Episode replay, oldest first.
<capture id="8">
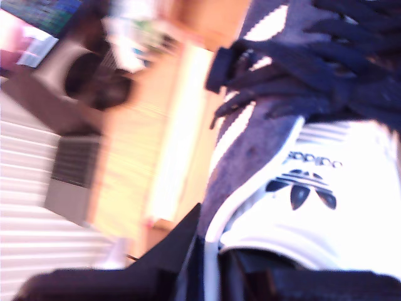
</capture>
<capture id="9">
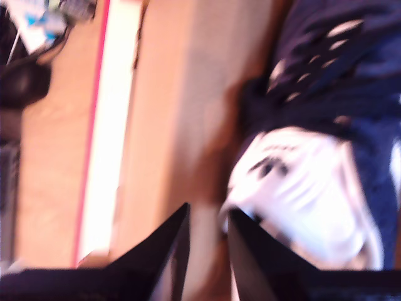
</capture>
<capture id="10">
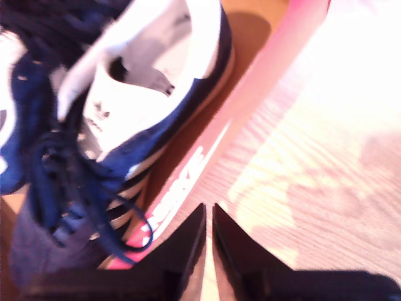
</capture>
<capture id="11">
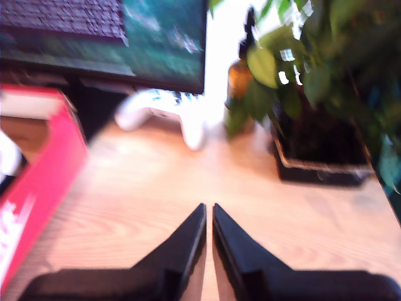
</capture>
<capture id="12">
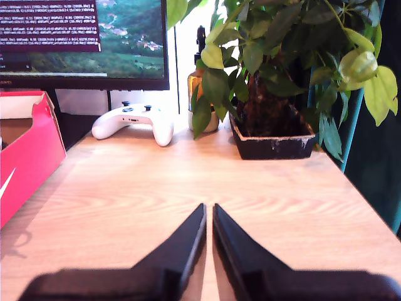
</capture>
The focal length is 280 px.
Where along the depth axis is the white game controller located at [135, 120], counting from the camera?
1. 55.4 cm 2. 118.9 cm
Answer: 1
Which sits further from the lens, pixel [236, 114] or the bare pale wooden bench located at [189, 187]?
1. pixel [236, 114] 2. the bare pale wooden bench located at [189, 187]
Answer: 1
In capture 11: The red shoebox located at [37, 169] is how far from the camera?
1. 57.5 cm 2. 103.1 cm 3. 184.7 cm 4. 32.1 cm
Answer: 4
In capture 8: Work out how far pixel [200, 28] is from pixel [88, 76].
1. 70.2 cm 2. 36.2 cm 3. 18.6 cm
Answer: 2
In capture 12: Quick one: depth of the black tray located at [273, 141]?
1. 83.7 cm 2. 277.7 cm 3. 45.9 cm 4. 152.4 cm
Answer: 3
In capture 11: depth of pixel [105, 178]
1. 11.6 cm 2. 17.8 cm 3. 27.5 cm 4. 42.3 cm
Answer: 4
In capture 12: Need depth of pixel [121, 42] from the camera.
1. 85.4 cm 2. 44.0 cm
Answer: 2
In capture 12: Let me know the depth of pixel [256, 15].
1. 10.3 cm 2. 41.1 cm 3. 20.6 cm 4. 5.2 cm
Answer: 2
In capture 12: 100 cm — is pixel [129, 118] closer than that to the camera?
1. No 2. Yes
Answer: 2
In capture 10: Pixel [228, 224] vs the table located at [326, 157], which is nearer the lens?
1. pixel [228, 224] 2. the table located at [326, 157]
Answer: 1
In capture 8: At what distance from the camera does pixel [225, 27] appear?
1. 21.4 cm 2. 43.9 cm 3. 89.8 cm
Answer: 2
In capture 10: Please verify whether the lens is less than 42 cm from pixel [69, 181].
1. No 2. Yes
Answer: 2
